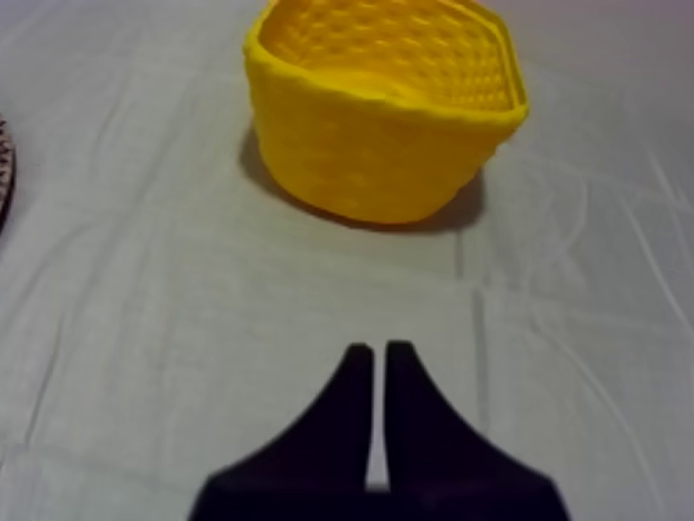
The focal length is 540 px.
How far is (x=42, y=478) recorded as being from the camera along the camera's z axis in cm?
21.3

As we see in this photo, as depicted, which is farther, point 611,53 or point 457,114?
point 611,53

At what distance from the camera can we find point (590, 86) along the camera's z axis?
1.944 ft

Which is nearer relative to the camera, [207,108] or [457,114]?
[457,114]

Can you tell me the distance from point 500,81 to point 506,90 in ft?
0.067

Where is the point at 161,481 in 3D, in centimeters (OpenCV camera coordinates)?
(-9.0, 10.3, 22.9)

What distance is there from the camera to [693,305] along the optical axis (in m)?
0.381

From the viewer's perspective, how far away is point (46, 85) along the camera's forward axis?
1.298 feet

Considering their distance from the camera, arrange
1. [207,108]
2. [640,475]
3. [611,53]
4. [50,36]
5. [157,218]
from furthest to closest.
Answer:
[611,53]
[50,36]
[207,108]
[157,218]
[640,475]

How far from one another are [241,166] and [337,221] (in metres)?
0.081

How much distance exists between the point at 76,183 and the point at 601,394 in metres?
0.375

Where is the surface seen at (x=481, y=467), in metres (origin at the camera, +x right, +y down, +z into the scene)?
(0.020, 0.031, 0.074)

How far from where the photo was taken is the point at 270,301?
30.8 cm

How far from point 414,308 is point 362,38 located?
0.860 ft

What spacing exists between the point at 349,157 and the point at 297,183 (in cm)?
4.9

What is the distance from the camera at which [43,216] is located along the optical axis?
31.1 cm

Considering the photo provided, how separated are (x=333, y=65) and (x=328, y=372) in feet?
0.977

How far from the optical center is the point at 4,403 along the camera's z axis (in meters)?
0.231

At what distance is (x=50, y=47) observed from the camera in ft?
1.422

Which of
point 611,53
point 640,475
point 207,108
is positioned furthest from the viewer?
point 611,53

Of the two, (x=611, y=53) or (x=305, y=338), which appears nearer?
(x=305, y=338)

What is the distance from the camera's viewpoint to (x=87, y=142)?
1.187ft

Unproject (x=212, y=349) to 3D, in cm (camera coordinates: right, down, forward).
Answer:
(-7.2, 4.7, 28.0)
